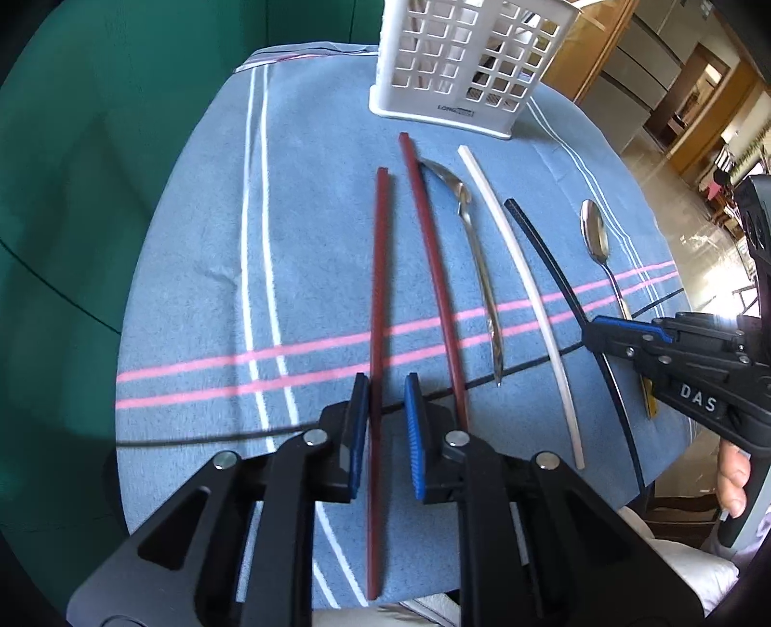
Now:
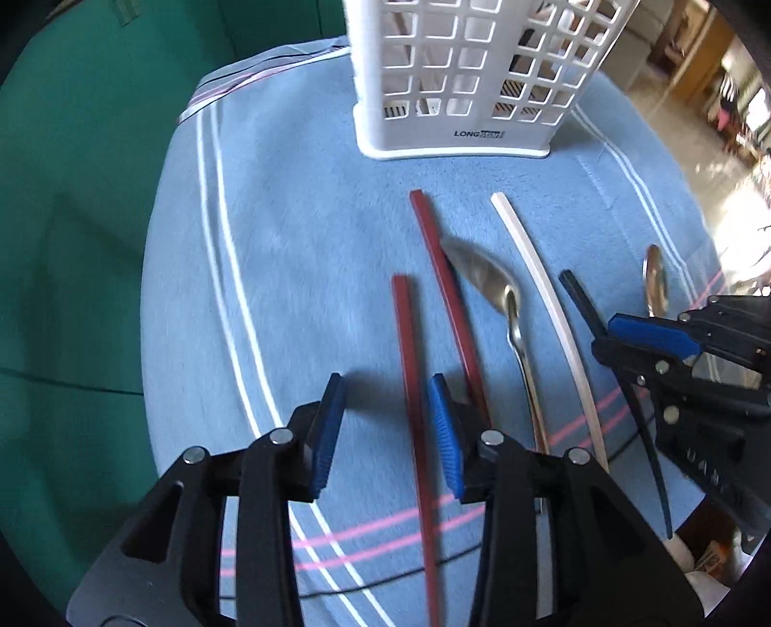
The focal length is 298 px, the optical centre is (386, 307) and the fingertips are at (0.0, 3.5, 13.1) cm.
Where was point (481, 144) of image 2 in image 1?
[457, 120]
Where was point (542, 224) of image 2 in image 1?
[497, 174]
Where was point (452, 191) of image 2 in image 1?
[431, 140]
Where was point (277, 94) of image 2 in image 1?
[316, 68]
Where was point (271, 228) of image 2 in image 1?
[297, 135]
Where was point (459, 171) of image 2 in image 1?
[439, 132]
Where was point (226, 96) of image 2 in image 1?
[277, 62]
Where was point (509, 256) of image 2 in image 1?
[465, 180]
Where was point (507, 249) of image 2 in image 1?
[465, 177]
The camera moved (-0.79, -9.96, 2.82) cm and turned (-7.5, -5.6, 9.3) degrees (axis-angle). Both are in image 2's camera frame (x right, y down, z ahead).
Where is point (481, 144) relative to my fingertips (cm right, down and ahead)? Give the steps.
Match in image 1: (457, 120)
Lens distortion: too large to triangulate
Depth by eye ≈ 16.5 cm
Right of the camera ≈ 6.2 cm
Down from the camera ≈ -10.5 cm
Offset = (right, down, depth) - fingertips = (6.2, -10.5, 16.5) - (0.0, 3.5, 13.1) = (6.2, -14.0, 3.4) cm
Would closing now pinch that exact spot? no
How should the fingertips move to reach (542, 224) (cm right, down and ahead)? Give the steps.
Match in image 1: (497, 174)
Lens distortion: too large to triangulate
Depth by eye ≈ 15.9 cm
Right of the camera ≈ 9.5 cm
Down from the camera ≈ -5.1 cm
Offset = (right, down, depth) - fingertips = (9.5, -5.1, 15.9) - (0.0, 3.5, 13.1) = (9.5, -8.6, 2.8) cm
Would closing now pinch that exact spot? no
